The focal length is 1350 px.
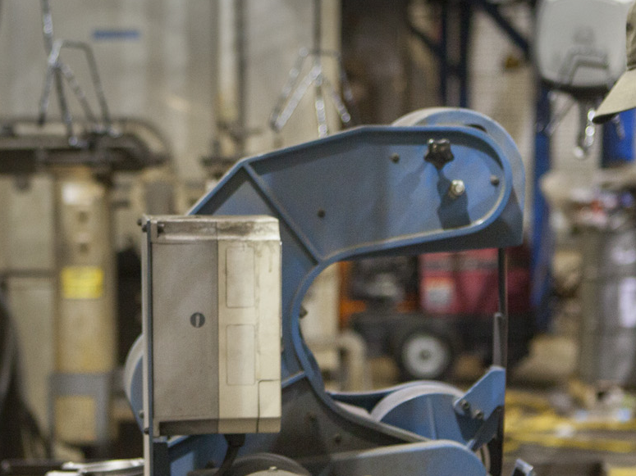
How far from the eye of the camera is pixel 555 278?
12251 mm

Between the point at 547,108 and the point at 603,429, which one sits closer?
the point at 547,108

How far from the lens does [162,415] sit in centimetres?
210

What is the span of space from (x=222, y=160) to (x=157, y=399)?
475 centimetres

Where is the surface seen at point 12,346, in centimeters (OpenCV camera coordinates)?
(-127, 45, 553)

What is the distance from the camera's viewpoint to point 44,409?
265 inches

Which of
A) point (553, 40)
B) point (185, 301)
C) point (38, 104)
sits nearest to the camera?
point (185, 301)

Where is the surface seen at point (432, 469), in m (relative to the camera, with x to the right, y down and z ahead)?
(0.20, 0.41, 2.41)

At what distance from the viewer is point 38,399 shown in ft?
22.0

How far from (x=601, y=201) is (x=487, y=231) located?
5.95 meters

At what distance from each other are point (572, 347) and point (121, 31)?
6.20 m

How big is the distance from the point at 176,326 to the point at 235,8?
541 cm

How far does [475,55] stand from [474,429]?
1652cm

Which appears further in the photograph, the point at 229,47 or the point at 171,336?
the point at 229,47

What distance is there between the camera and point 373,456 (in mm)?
2393

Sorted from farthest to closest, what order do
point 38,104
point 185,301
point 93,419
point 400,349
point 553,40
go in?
1. point 400,349
2. point 38,104
3. point 93,419
4. point 553,40
5. point 185,301

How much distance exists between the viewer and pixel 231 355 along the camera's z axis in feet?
6.94

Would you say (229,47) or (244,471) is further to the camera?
(229,47)

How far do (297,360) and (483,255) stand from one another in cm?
698

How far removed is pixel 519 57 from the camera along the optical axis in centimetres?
1213

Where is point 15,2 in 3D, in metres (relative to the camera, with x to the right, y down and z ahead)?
(-1.64, -1.28, 7.29)

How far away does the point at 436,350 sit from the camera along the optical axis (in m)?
9.08

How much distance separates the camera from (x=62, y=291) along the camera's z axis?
6233 mm
